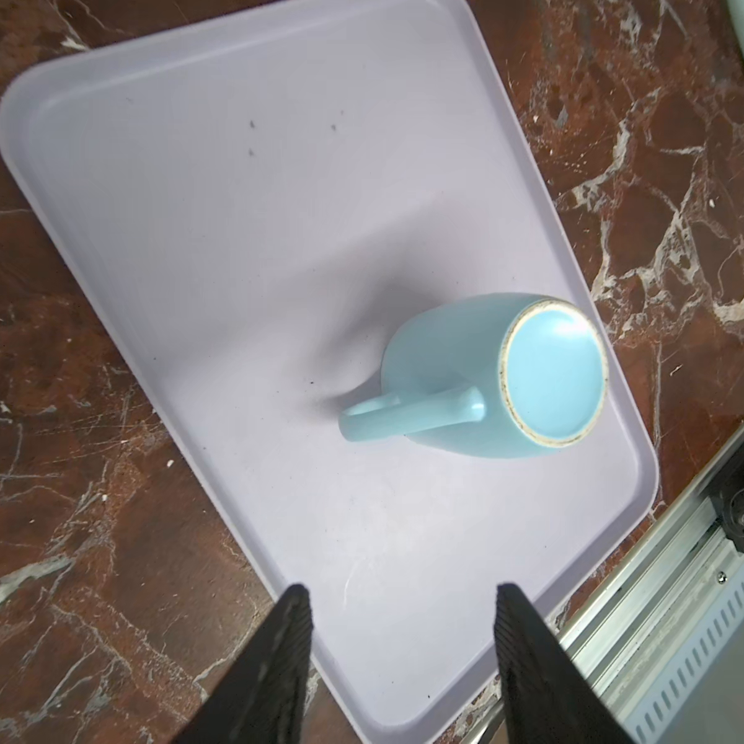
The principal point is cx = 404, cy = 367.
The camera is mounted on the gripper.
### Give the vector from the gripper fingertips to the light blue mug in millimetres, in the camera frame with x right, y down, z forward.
36, -52, 69

